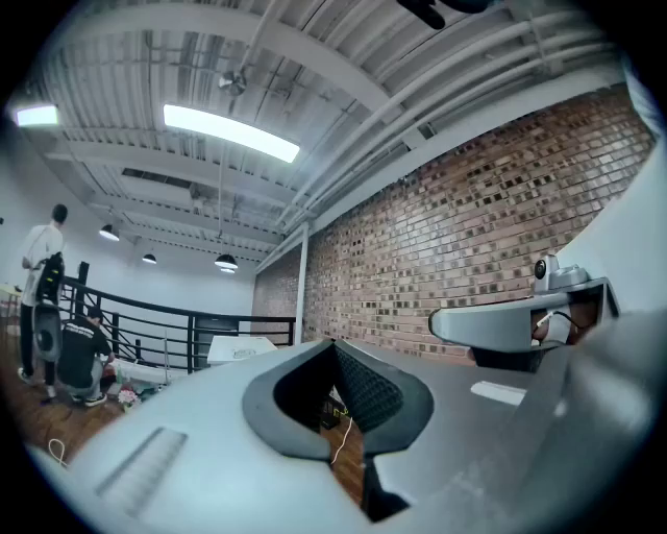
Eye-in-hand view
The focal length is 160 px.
Question: If you stretched a string from the spot at [305, 227] straight to the spot at [281, 310], how long would it be in m? Roughly is fine.
Answer: Roughly 1.9 m.

Question: Hey, which is nearer the camera, the spot at [227, 234] or the spot at [366, 312]?
Answer: The spot at [366, 312].

Question: nearer the camera? the brick wall located at [468, 239] or the spot at [306, 340]
Answer: The brick wall located at [468, 239].

